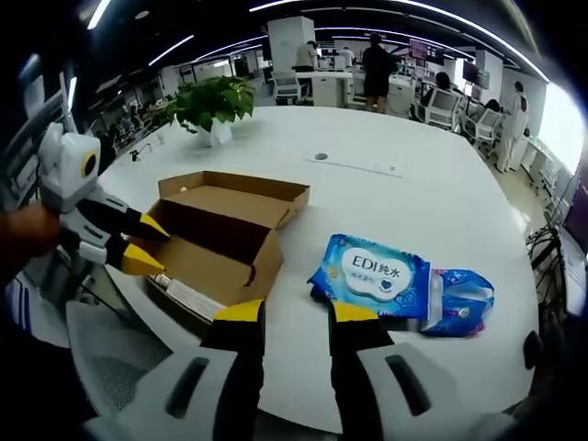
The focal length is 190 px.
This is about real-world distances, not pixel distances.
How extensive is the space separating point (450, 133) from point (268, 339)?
3.806 feet

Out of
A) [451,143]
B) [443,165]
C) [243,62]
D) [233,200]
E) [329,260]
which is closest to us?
[329,260]

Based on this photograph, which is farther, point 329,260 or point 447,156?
point 447,156

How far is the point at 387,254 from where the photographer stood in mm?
272

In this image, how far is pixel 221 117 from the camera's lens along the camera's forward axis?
58.6 centimetres

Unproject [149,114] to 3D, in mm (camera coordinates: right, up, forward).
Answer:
(-4425, 3127, 4015)

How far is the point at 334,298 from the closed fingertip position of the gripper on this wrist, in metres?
0.136

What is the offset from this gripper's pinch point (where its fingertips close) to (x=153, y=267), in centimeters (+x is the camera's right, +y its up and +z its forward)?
(-15.3, 0.4, 2.5)

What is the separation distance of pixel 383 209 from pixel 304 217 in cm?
17.2

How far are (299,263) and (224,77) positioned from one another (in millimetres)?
716

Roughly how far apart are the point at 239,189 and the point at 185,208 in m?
0.150

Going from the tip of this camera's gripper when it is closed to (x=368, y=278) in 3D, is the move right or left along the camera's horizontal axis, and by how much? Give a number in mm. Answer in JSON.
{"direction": "right", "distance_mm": 93}

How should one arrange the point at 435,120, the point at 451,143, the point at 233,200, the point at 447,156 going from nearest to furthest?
the point at 233,200 < the point at 447,156 < the point at 451,143 < the point at 435,120

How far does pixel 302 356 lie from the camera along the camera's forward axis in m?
0.214

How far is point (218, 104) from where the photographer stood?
576 millimetres

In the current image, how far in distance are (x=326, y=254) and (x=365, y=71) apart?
8.929 ft

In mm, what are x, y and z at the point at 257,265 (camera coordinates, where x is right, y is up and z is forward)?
(-46, -61, 234)

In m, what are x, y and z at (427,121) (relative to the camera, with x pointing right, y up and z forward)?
(1.701, 1.220, 1.821)

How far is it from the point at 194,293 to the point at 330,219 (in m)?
0.282

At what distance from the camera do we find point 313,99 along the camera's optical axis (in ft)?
9.154

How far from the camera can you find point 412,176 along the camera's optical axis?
0.460 metres

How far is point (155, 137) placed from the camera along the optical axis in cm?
114.0

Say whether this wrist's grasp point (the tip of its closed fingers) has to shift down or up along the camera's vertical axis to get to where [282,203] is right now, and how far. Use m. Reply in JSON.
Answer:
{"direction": "up", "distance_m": 0.083}

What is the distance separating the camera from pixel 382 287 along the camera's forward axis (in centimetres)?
23.8

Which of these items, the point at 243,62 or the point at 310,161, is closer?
the point at 310,161

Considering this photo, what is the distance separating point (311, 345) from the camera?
224mm

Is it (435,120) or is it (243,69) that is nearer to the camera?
(435,120)
